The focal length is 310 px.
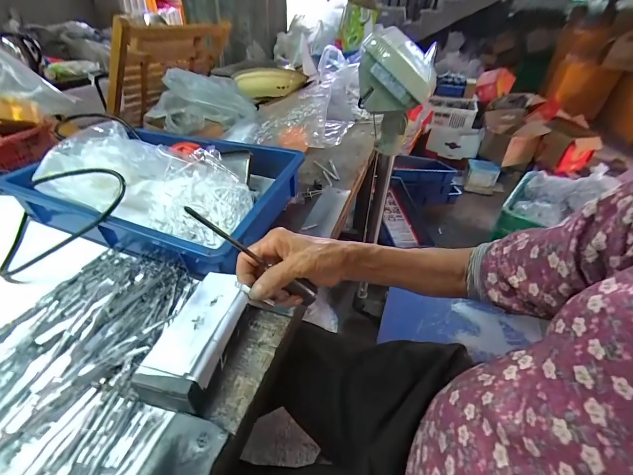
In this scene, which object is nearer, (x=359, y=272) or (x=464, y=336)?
(x=359, y=272)

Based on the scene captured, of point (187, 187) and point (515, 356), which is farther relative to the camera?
point (187, 187)

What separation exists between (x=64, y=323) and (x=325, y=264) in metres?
0.29

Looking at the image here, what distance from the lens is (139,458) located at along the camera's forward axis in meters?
0.26

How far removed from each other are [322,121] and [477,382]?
54.6 cm

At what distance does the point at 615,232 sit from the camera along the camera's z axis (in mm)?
213

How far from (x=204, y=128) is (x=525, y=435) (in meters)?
0.83

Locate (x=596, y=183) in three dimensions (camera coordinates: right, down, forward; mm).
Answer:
(989, -190, 1090)

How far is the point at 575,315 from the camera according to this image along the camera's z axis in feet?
0.69

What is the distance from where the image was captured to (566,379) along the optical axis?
0.20m

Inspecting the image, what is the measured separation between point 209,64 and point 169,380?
174.8cm

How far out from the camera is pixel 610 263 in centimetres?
22.2

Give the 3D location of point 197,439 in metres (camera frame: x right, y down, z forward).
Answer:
(-0.105, 0.179, 0.273)

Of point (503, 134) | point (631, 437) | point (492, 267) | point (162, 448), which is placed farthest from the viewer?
point (503, 134)

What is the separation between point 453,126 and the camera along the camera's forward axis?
222.4cm

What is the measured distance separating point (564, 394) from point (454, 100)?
2558 millimetres

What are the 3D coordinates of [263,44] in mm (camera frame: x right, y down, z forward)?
(-379, -1387, 2212)

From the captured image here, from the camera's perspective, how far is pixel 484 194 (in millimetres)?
2006

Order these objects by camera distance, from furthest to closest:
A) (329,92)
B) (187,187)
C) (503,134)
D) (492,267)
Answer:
(503,134) → (329,92) → (187,187) → (492,267)

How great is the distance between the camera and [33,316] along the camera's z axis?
14.35 inches

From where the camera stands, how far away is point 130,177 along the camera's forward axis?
514mm

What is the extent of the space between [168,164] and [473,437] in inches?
21.81

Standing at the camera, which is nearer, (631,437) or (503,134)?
(631,437)
